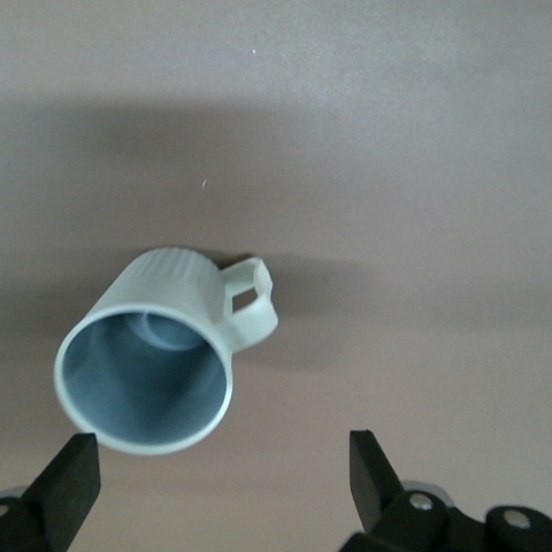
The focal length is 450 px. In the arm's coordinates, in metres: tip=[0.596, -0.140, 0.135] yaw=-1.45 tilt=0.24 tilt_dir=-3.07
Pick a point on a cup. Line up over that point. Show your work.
Cup: at (154, 358)
Where the gripper would land: (232, 357)
Gap right in the picture ≈ -0.055 m
Gap up in the picture ≈ -0.040 m
Picture right, in the arm's axes = (cos(yaw), sin(yaw)) = (cos(-1.45), sin(-1.45)) = (0.121, -0.993)
Picture up, in the arm's axes = (-sin(yaw), cos(yaw)) = (0.993, 0.121)
Move = gap right * picture right + gap up * picture up = -0.055 * (0.121, -0.993) + (-0.040) * (0.993, 0.121) = (-0.046, 0.050) m
Goal = tip + move = (0.596, -0.140) + (-0.046, 0.050) = (0.550, -0.090) m
Length of the move = sqrt((-0.046)^2 + 0.050^2) = 0.068 m
Lined up already (within 0.02 m)? 0.068 >= 0.02, so no
